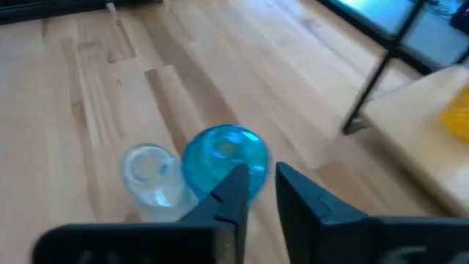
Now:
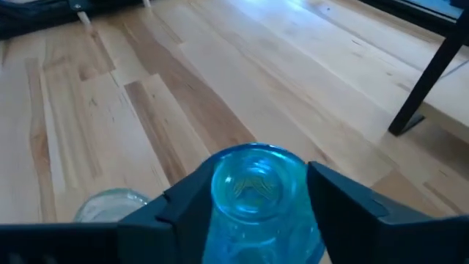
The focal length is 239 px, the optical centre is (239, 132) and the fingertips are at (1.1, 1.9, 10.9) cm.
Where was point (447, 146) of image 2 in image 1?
[379, 147]
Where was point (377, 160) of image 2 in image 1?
[327, 150]
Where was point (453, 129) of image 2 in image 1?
[381, 136]
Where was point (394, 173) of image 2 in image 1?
[337, 161]
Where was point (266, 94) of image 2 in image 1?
[254, 92]
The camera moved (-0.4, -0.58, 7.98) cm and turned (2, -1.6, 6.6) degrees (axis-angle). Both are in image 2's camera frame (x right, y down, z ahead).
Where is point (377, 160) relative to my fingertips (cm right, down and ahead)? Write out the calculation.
Same point in image 1: (327, 150)
Lens distortion: small
Corrected for the turn = (327, 150) rotated by (-2, 1.6, -6.6) degrees = (337, 148)
Parallax in x = 337 - 377 = -40 px
Pixels from centre = 337 - 239 = 98 px
Depth = (focal length * move right - pixels from centre * move ahead) / parallax = (239 * (-0.4) - 98 * 7.98) / (-40) = (-95.6 - 782.04) / (-40) = -877.64 / (-40) = 21.9 cm
Right of the camera = (x - centre x) * depth / focal length = (377 - 239) * 21.9 / 239 = 12.6 cm
Down from the camera = (y - centre y) * depth / focal length = (160 - 132) * 21.9 / 239 = 2.6 cm
From the fingertips = (right, down, depth) - fingertips = (12.6, 2.6, 21.9) - (1.1, 1.9, 10.9) = (11.5, 0.7, 11.0) cm
Between the fingers? no
